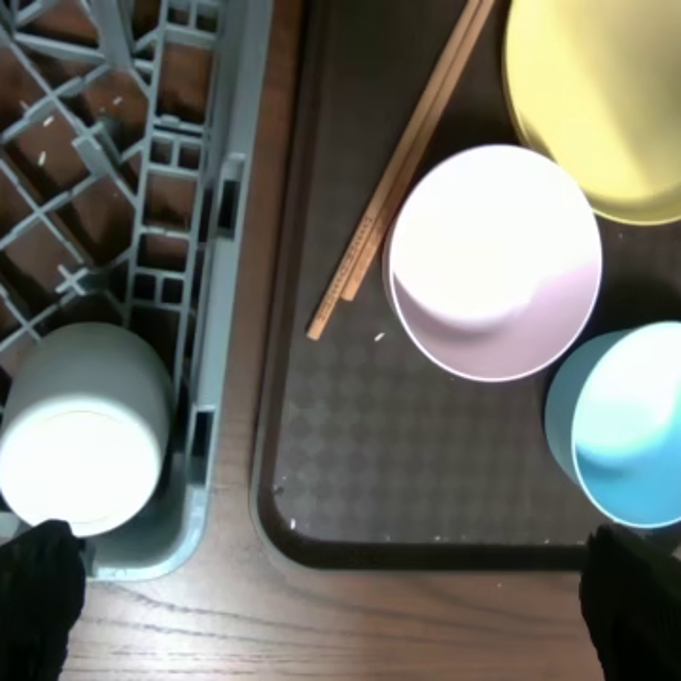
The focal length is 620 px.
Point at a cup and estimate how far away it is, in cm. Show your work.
Pixel: (84, 445)
Opposite edges: (4, 407), (167, 447)
Size in the image = √((167 - 4)² + (447 - 407)²) = 168 px
Actual size ≈ 6.3 cm
Depth = focal length × actual size / size in the image = 620 × 6.3 / 168 = 23.2 cm
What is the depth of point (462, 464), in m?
0.371
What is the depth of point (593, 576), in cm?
8.9
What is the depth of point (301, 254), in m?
0.332
